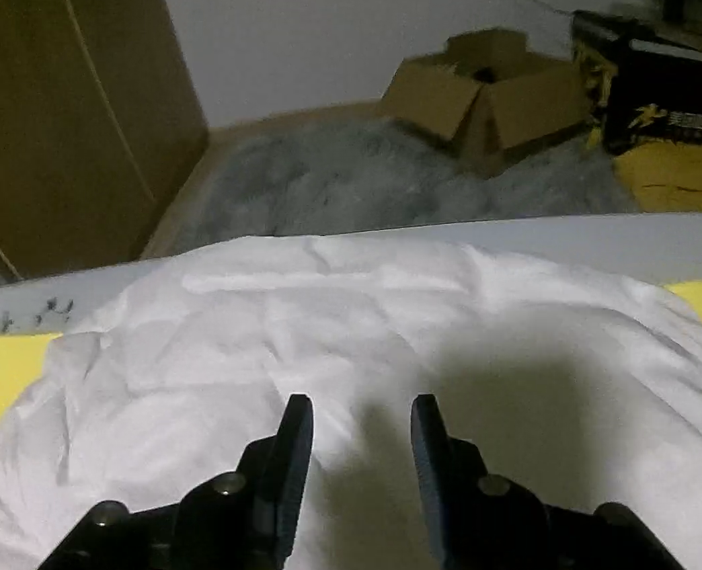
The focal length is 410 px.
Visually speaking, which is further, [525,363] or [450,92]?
[450,92]

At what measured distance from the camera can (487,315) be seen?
22.9 centimetres

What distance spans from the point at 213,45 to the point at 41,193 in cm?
91.4

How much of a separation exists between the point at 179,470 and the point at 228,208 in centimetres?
106.5

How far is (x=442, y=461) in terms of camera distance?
0.088 meters

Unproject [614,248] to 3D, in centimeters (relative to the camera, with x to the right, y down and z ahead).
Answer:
(27.1, -4.0, 36.6)

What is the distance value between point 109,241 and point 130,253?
8.7 cm

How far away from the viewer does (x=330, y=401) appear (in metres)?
0.211

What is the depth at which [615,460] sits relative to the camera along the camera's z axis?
16.2 centimetres

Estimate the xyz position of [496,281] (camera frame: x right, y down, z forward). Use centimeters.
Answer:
(8.8, -0.3, 24.0)

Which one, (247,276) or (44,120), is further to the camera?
(44,120)

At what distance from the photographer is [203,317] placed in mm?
247

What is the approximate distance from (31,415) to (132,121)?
110.3 centimetres

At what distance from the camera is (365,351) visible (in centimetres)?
22.4

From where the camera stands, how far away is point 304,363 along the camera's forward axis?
0.223 m

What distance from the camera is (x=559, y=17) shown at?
1101mm

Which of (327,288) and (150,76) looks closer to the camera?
(327,288)
